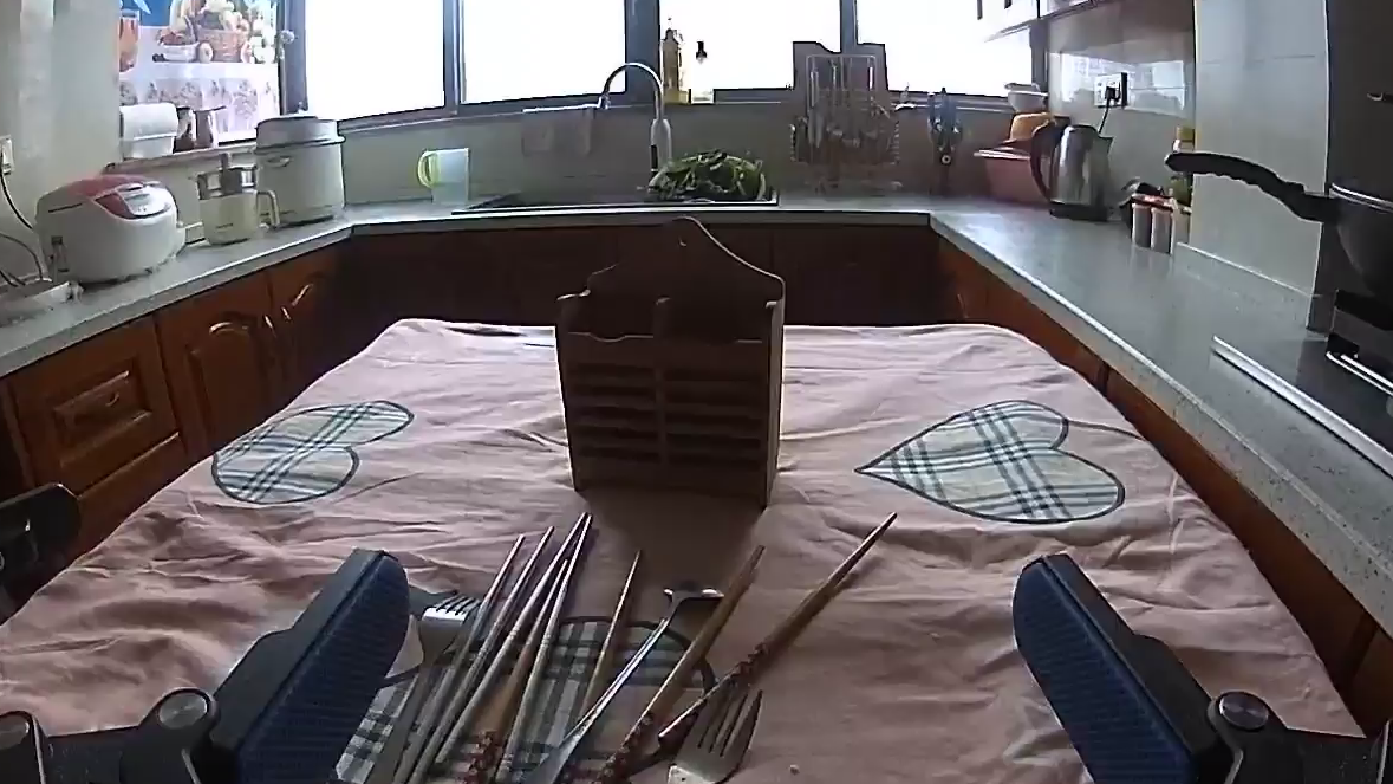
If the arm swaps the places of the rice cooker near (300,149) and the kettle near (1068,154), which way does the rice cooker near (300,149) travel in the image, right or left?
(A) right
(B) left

A

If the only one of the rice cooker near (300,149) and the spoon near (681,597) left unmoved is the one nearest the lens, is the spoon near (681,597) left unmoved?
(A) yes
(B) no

A

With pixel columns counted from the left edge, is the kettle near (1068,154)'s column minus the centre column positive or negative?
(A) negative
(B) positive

B

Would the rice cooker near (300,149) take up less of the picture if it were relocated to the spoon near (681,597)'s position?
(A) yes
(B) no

B

